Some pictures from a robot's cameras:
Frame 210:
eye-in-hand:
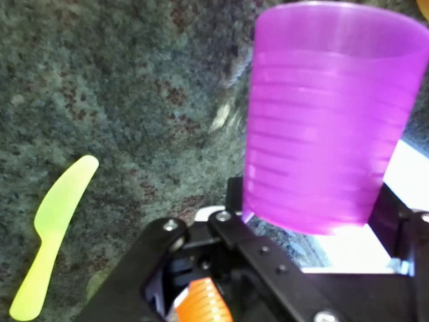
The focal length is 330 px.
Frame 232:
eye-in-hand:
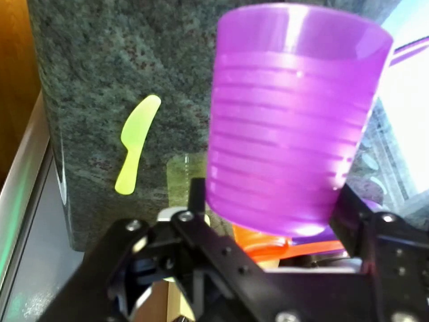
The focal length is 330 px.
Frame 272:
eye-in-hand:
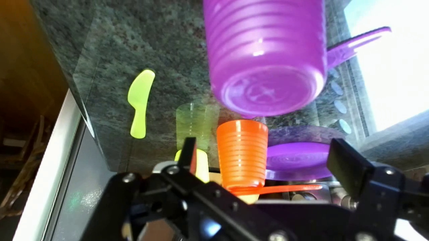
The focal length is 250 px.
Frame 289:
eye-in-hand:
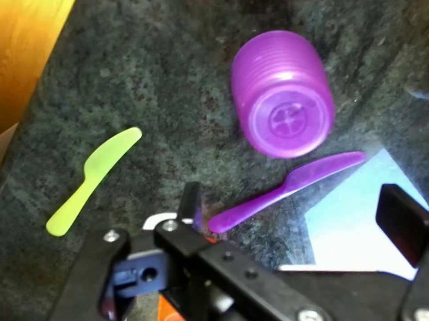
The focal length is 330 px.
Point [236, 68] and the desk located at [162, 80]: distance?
The direct distance between point [236, 68] and the desk located at [162, 80] works out to 7.0cm.

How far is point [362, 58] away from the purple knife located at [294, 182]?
Measured in 3D, the distance from point [362, 58] to the purple knife located at [294, 182] is 12.4cm.

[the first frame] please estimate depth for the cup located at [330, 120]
The distance from the camera to the cup located at [330, 120] comes out to 11.4cm.

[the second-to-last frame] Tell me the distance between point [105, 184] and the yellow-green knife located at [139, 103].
Point [105, 184] and the yellow-green knife located at [139, 103] sit about 44.6cm from each other.

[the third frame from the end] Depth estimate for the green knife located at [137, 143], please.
The green knife located at [137, 143] sits 32.2cm from the camera.

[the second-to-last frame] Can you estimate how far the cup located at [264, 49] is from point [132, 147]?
The Euclidean distance from point [132, 147] to the cup located at [264, 49] measures 39.4cm.

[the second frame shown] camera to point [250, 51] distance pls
By my estimate, point [250, 51] is 11.7cm from the camera.

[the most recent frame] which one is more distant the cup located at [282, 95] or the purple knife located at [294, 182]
Of the cup located at [282, 95] and the purple knife located at [294, 182], the more distant from the viewpoint is the purple knife.

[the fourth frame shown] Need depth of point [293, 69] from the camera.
Point [293, 69] lies at roughly 19.0cm from the camera.

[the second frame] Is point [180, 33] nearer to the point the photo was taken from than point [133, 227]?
No

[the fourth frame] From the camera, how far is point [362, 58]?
Looking through the camera, point [362, 58] is about 25.5cm away.

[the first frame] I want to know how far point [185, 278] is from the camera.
Point [185, 278] is at a depth of 11.7cm.

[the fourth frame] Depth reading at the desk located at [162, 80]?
The estimated depth of the desk located at [162, 80] from the camera is 27.7cm.

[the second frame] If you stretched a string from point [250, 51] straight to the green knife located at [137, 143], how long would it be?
The real-world distance between point [250, 51] and the green knife located at [137, 143] is approximately 22.5cm.

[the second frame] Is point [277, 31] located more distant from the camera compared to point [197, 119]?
No

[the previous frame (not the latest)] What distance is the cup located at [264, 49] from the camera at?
From the lens, the cup located at [264, 49] is about 10.3cm away.

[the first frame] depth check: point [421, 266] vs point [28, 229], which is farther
Between point [28, 229] and point [421, 266], the one that lies farther from the camera is point [28, 229].

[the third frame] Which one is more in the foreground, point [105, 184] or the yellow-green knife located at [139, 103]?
Weighing point [105, 184] against the yellow-green knife located at [139, 103] for camera distance, the nearer is the yellow-green knife located at [139, 103].

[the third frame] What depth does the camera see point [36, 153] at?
Along the camera's viewing axis, point [36, 153] is 229.3cm out.

